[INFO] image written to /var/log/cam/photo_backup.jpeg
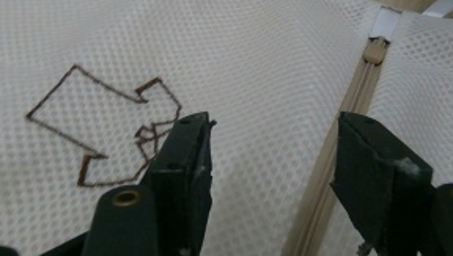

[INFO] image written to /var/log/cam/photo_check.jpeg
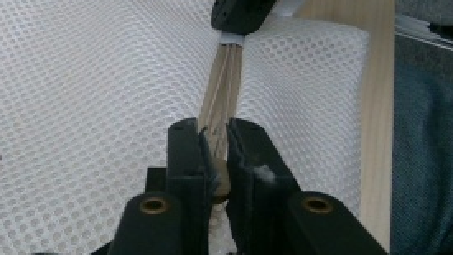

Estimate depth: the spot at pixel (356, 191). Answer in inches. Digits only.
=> 7
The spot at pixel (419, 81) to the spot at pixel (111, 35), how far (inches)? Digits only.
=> 9
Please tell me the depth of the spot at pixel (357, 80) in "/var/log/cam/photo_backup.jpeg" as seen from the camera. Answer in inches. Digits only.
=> 7
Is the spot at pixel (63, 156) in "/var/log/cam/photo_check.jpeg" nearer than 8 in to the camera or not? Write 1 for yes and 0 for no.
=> 1
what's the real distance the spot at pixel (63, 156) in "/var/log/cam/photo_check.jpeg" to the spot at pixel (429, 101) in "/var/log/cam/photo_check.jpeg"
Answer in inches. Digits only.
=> 10
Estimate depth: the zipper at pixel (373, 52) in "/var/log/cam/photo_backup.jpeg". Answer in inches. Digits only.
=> 8
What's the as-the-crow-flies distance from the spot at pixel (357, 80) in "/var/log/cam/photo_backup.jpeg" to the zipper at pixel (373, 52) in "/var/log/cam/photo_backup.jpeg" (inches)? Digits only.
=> 1
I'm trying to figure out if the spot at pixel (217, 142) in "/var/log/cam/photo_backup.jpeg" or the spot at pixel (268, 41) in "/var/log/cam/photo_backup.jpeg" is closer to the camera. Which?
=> spot at pixel (217, 142) in "/var/log/cam/photo_backup.jpeg"
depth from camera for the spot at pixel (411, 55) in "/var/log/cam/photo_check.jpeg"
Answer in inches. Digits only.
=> 52
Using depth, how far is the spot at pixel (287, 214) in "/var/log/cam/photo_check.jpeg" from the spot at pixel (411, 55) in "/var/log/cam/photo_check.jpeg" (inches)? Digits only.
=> 56
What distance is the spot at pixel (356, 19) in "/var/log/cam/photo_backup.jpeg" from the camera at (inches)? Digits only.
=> 8
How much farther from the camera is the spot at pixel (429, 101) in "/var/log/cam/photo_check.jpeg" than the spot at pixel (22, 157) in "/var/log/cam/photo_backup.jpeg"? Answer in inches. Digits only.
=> 5
